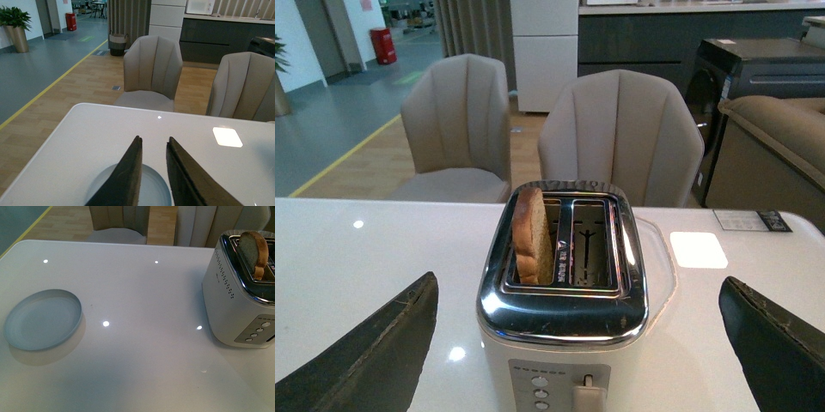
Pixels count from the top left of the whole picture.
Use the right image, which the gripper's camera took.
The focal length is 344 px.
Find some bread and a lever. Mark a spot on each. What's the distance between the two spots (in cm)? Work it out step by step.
Bread: at (531, 236), depth ≈ 32.9 cm
Lever: at (587, 390), depth ≈ 28.5 cm
Offset across the image ≈ 13.5 cm
Depth offset = 32.9 - 28.5 = 4.4 cm
Distance = √(offset across the image² + depth offset²) = √(13.5² + 4.4²) = 14.2 cm
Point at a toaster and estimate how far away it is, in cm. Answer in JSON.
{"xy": [563, 342], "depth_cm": 26.7}
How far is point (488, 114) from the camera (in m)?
1.372
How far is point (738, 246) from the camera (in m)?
0.645
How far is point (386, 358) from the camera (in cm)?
7.3
